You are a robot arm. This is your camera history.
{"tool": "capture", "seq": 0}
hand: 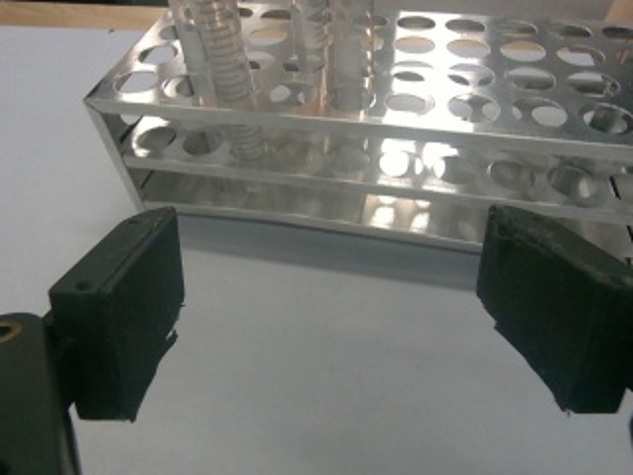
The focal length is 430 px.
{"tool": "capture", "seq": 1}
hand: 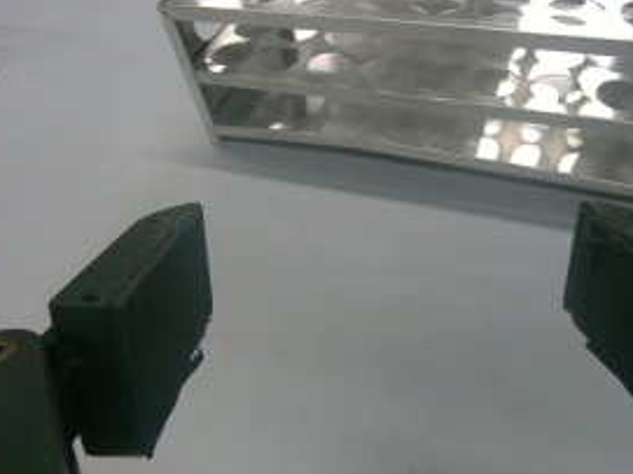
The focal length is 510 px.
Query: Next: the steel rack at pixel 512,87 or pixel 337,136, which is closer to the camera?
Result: The steel rack at pixel 512,87.
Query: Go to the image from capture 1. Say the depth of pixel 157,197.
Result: 0.243 metres.
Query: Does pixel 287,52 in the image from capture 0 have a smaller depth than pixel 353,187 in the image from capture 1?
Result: Yes.
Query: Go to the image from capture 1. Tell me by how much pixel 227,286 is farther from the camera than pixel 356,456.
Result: 0.049 metres.
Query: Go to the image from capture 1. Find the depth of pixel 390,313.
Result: 0.185 metres.
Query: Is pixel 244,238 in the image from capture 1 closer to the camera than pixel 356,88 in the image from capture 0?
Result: No.
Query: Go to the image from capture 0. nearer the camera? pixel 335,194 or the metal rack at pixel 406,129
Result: The metal rack at pixel 406,129.
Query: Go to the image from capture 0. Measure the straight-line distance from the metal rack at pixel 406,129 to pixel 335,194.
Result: 0.060 metres.
